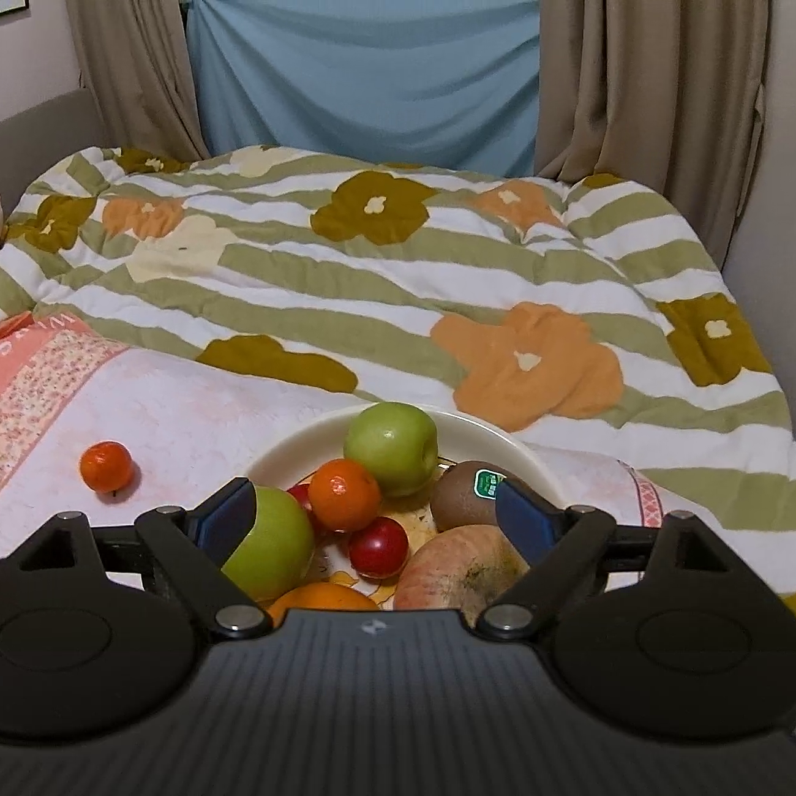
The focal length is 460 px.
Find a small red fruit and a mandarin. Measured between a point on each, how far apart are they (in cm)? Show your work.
Small red fruit: pixel (379, 547), depth ~ 21.9 cm
Mandarin: pixel (344, 495), depth ~ 21.2 cm
Difference in the image plane ~ 3.4 cm
Depth difference = 21.9 - 21.2 = 0.7 cm
Distance = sqrt(difference in the image plane**2 + depth difference**2) = sqrt(3.4**2 + 0.7**2) = 3.5 cm
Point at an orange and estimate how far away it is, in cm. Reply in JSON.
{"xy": [322, 596], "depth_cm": 17.8}
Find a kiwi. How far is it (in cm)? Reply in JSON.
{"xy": [473, 500], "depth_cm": 22.1}
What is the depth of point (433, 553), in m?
0.179
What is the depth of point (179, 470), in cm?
28.9
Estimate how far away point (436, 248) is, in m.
0.754
